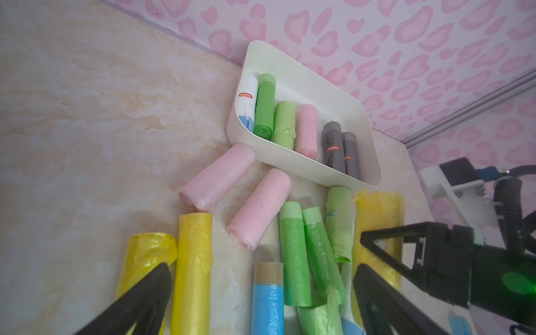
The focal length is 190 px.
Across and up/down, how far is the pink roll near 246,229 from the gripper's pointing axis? 2.2cm to the left, 10.5cm down
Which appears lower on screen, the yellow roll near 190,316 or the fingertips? the yellow roll near 190,316
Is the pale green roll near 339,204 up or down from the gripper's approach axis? down
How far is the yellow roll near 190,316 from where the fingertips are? ~16.6cm
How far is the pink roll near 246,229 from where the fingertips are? ~17.3cm
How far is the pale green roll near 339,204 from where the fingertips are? ~32.3cm
